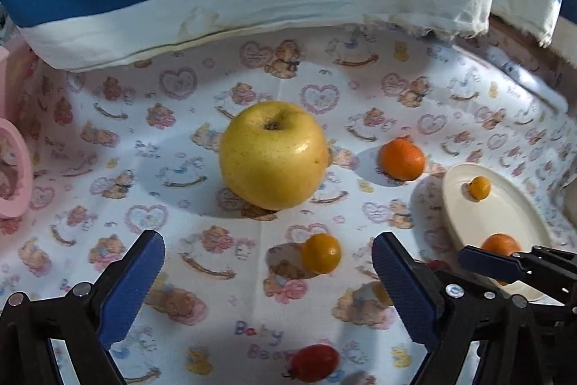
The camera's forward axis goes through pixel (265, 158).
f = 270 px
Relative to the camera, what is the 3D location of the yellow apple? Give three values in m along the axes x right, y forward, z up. 0.005, 0.176, 0.004
